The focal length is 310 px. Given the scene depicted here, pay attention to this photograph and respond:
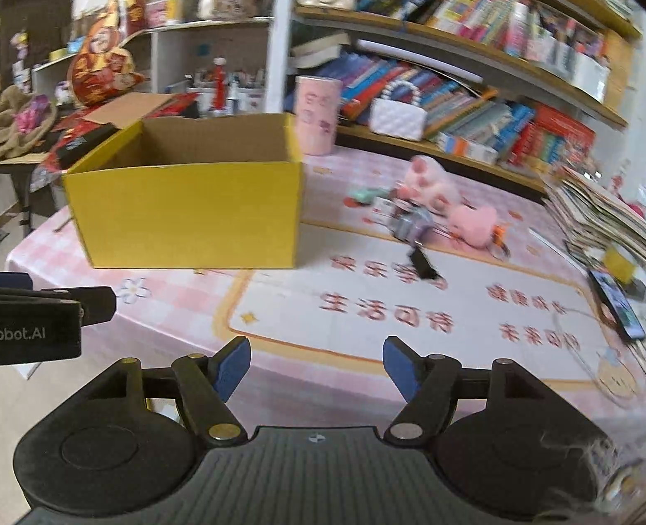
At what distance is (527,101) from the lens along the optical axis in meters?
0.66

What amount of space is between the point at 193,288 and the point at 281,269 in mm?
95

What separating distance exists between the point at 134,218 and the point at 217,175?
0.325 feet

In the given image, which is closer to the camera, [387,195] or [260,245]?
[260,245]

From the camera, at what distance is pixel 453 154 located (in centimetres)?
68.0

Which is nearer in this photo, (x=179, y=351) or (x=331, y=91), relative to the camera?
(x=179, y=351)

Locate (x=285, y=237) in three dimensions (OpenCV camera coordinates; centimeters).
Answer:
(-3.7, -2.5, 30.4)

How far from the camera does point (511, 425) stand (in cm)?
5.1

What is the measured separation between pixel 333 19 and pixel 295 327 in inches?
28.53

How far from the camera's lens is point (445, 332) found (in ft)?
0.95

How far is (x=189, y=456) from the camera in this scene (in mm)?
45

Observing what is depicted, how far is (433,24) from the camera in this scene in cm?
54.9

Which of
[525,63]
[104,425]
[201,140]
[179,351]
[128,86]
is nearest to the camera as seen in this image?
[104,425]

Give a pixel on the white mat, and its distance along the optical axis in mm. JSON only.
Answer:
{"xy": [409, 320], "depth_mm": 297}

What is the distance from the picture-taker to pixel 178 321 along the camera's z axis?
257 millimetres

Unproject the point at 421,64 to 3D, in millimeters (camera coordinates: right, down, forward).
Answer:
(246, -491, 624)

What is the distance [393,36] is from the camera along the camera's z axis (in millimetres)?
589

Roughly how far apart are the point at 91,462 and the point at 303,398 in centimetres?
21.2
